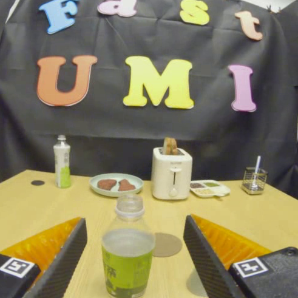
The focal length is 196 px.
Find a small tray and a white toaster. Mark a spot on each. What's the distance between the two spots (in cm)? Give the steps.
Small tray: pixel (209, 188), depth ≈ 70.9 cm
White toaster: pixel (172, 173), depth ≈ 61.0 cm
Gap in the image plane ≈ 19.5 cm
Depth gap = 70.9 − 61.0 = 9.9 cm
Total distance = √(gap in the image plane² + depth gap²) = √(19.5² + 9.9²) = 21.9 cm
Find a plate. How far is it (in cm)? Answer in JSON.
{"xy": [116, 184], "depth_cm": 73.6}
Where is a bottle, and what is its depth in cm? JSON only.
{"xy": [127, 249], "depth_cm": 16.4}
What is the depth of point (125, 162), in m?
0.911
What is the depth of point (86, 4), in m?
0.847
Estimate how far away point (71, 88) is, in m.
0.878
